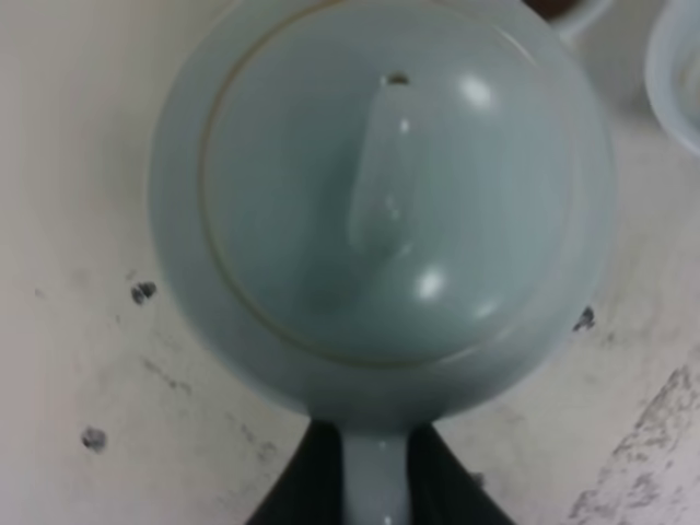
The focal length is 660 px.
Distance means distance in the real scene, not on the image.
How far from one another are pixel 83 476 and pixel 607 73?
0.255m

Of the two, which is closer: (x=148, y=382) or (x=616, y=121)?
(x=616, y=121)

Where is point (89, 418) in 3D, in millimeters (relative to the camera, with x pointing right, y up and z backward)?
(-108, -65, -278)

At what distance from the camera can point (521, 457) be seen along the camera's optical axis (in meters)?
0.236

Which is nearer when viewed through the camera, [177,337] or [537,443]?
[537,443]

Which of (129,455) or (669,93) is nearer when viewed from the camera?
(669,93)

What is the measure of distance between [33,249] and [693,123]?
9.83 inches

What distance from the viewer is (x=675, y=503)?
224 millimetres

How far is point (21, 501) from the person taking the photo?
0.943 feet

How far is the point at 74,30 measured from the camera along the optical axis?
0.274 metres

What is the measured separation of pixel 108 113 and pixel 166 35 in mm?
39

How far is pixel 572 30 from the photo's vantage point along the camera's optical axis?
8.65 inches

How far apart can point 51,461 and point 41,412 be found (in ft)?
0.068

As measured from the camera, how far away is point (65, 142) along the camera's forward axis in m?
0.276

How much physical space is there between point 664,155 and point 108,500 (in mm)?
249

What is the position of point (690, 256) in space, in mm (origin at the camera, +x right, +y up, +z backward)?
(112, 1, -221)

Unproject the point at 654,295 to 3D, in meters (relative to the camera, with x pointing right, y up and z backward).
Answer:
(0.102, -0.012, -0.224)

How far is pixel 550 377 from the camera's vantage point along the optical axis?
0.233m

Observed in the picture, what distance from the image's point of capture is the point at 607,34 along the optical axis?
224mm

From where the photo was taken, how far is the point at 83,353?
277mm

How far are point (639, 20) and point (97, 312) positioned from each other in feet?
0.751

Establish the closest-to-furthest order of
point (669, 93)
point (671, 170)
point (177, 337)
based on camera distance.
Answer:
point (669, 93)
point (671, 170)
point (177, 337)

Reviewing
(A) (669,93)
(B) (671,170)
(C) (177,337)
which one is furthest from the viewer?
(C) (177,337)
